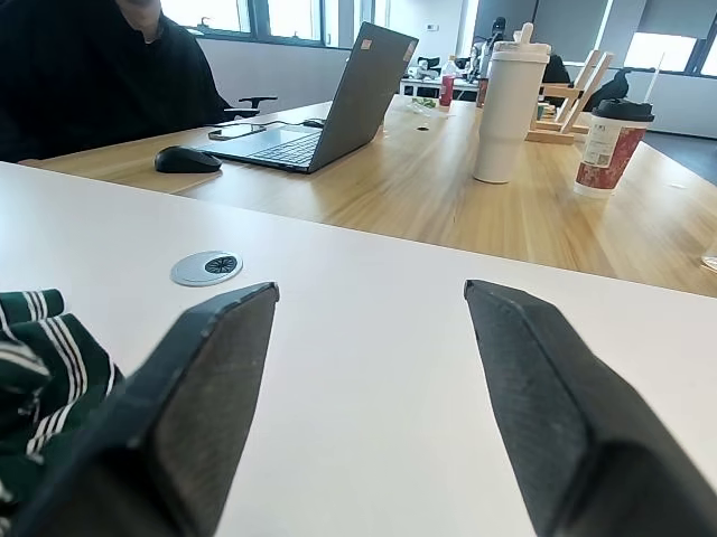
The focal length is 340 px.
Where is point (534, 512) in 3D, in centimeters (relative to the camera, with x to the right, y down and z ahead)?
(3.4, 4.5, 6.7)

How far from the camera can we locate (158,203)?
453mm

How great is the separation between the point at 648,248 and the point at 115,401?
534mm

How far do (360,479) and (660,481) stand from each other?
14.9 centimetres

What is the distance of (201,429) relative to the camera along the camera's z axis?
0.063m

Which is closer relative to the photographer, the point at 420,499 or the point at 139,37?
the point at 420,499

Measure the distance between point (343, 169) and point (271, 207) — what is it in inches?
8.94

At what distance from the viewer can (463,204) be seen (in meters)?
0.523

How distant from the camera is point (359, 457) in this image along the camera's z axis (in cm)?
18.0

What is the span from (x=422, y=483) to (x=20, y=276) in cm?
37.2

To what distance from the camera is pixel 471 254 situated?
0.370m

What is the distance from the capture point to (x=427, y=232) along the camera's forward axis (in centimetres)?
43.8

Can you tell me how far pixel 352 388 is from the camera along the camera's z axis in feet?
0.715

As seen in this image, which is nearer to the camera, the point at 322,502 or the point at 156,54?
the point at 322,502

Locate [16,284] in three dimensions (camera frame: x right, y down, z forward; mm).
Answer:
(-297, 2, 288)

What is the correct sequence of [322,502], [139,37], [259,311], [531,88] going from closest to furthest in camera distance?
[259,311] < [322,502] < [531,88] < [139,37]

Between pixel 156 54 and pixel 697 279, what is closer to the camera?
pixel 697 279

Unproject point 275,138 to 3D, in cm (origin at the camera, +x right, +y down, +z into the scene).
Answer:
(-22.6, -37.0, 87.0)

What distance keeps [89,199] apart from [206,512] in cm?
53.0

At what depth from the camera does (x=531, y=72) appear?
523 millimetres

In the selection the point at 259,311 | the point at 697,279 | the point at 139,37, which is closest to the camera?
the point at 259,311

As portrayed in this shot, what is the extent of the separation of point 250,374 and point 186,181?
1.842 feet

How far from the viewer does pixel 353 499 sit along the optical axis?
0.531 feet
